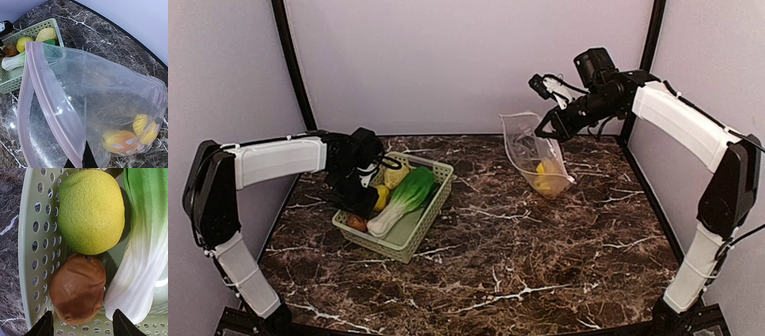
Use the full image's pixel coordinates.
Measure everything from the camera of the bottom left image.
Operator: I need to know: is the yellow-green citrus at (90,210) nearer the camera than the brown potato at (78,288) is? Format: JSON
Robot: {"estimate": true}
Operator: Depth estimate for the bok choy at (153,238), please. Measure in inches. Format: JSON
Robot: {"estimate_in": 3.2}
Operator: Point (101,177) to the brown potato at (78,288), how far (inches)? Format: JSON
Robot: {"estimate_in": 3.5}
